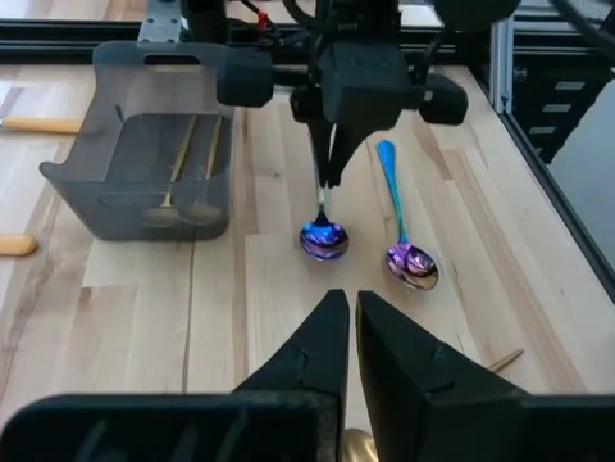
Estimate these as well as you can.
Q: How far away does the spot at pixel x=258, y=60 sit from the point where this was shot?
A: Estimated at 0.294 metres.
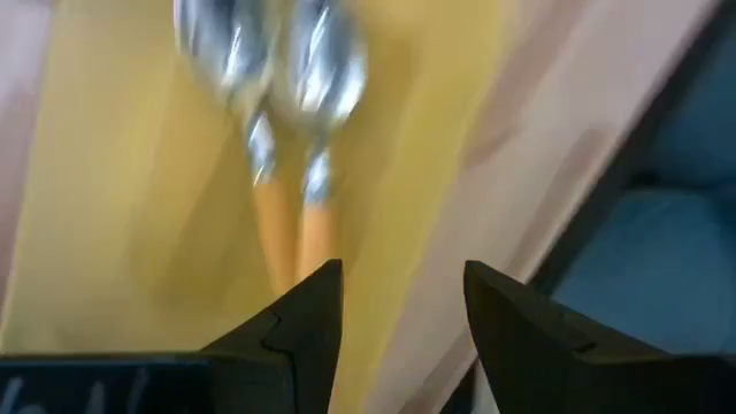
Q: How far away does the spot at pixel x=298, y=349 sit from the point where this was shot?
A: Estimated at 0.061 metres.
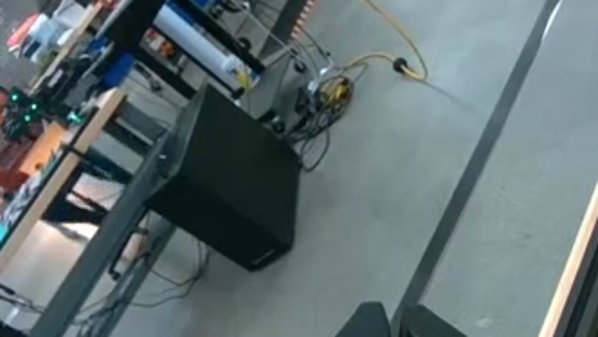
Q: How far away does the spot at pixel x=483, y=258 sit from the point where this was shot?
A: Estimated at 1.583 metres.
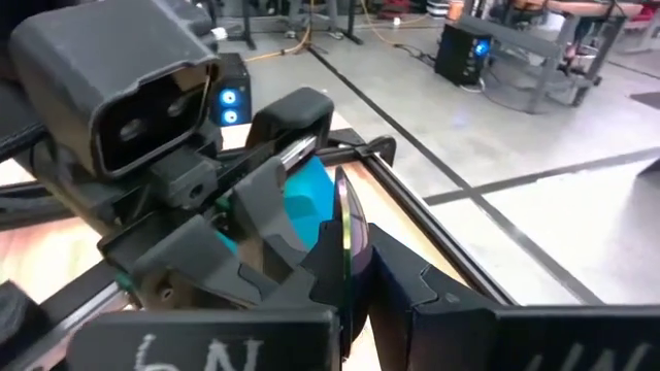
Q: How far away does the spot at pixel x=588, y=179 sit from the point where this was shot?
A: Estimated at 2.078 metres.
